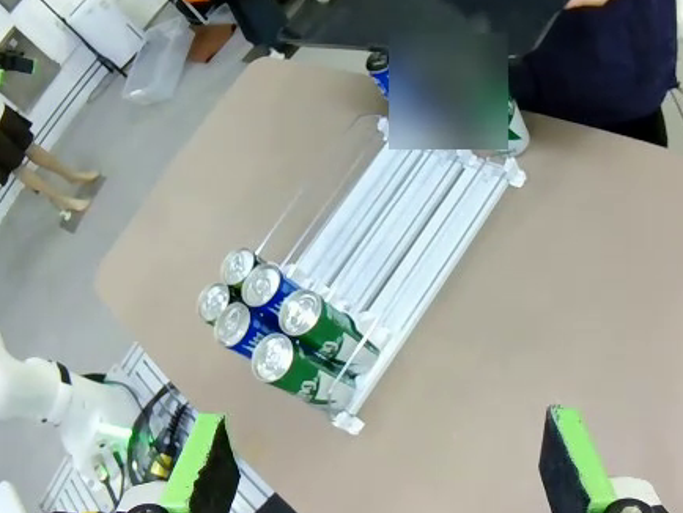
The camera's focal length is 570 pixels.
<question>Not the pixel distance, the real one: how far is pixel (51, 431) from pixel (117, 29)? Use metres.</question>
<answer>approx. 2.482 metres</answer>
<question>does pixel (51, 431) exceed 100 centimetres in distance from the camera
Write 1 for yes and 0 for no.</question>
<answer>1</answer>
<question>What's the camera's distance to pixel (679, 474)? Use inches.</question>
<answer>approx. 17.5 inches</answer>
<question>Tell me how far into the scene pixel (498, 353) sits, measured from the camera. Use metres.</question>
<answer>approx. 0.604 metres</answer>
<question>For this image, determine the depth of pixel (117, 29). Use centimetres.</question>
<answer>approx. 337.8 centimetres</answer>
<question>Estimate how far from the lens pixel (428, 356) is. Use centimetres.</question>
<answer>approx. 64.5 centimetres</answer>
